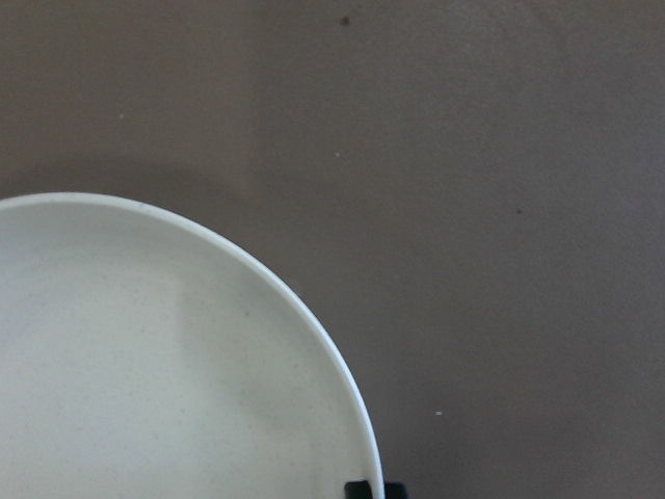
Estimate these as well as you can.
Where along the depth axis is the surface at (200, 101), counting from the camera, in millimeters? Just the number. 167
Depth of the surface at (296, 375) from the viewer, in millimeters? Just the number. 159
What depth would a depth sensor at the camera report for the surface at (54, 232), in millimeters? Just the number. 154
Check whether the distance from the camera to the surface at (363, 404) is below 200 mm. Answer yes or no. Yes
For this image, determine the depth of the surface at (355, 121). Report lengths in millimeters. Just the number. 161
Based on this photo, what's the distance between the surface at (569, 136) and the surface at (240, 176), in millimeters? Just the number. 109
